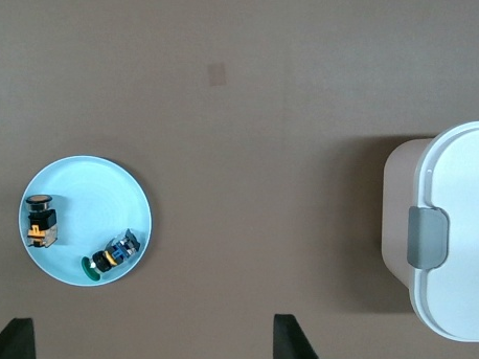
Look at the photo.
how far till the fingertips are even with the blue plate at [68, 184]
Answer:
409 mm
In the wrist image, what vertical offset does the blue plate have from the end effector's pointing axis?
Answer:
Up 8 mm
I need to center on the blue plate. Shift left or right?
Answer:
Left
